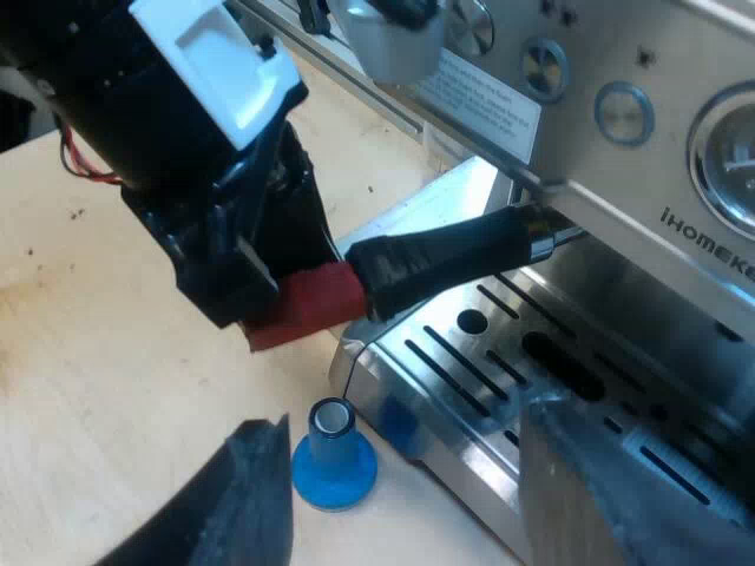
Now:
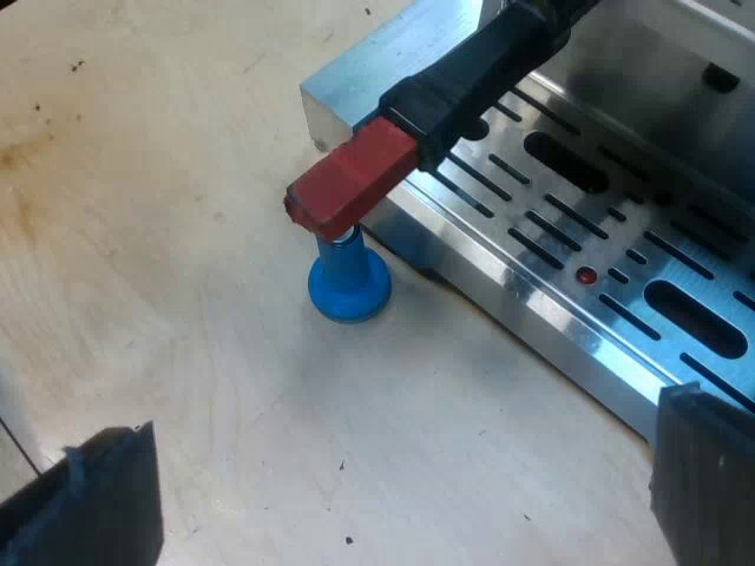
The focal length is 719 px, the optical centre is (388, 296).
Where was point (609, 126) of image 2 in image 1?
[604, 333]
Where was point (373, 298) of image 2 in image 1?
[358, 487]
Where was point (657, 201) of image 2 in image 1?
[653, 415]
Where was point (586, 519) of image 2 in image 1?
out of view
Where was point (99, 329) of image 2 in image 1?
[61, 497]
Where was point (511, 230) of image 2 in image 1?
[507, 431]
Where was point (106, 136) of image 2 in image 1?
[98, 287]
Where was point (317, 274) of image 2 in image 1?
[303, 457]
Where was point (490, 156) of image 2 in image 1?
[488, 351]
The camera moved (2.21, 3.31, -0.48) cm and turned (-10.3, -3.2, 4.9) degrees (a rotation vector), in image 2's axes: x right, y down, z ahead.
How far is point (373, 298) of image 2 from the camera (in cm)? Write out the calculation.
Match in image 1: (358, 487)
Lens distortion: small
Corrected for the turn = (358, 487) rotated by (10.3, 3.2, -4.9) degrees = (409, 354)
Shift in y = 354 - 298 = 56 px
Pixels from centre = 354 - 296 = 58 px
Depth = (focal length * move down - pixels from centre * move ahead) / shift = (719 * 3.31 - 58 * (-0.48)) / 56 = (2379.89 - (-27.84)) / 56 = 2407.73 / 56 = 43.0 cm
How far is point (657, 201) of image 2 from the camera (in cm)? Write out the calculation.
Match in image 1: (653, 415)
Lens distortion: small
Corrected for the turn = (653, 415) rotated by (10.3, 3.2, -4.9) degrees = (700, 261)
Shift in y = 261 - 201 = 60 px
Pixels from centre = 261 - 296 = -35 px
Depth = (focal length * move down - pixels from centre * move ahead) / shift = (719 * 3.31 - (-35) * (-0.48)) / 60 = (2379.89 - 16.8) / 60 = 2363.09 / 60 = 39.4 cm
